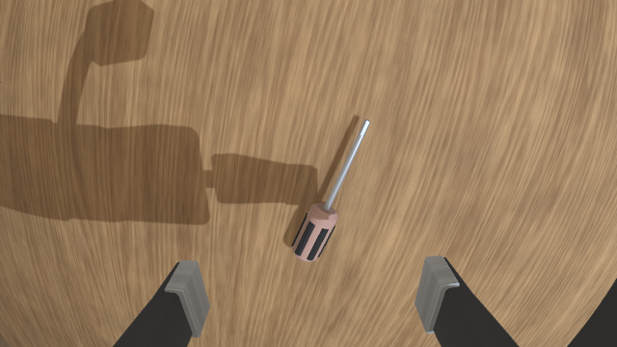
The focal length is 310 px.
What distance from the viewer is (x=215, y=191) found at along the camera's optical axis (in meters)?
0.215

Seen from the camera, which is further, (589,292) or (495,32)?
(589,292)

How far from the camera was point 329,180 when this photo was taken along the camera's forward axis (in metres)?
0.208

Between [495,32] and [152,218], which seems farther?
[152,218]

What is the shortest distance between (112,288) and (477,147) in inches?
14.31

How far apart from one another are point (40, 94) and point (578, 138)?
18.54 inches

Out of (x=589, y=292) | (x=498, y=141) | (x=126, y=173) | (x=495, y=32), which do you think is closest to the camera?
(x=495, y=32)

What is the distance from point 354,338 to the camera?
26.4cm

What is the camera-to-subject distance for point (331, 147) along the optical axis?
0.200m

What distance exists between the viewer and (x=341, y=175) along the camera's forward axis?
0.193 m

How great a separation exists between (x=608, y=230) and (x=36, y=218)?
631 mm

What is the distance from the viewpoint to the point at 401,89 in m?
0.185

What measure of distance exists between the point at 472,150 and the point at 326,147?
0.106m

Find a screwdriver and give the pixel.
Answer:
[323,214]

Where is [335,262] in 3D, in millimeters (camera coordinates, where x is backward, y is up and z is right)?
(-232, -70, 22)

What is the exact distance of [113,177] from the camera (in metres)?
0.215

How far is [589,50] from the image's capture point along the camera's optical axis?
0.525ft

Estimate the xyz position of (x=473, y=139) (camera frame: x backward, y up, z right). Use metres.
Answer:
(-0.193, 0.024, 0.117)
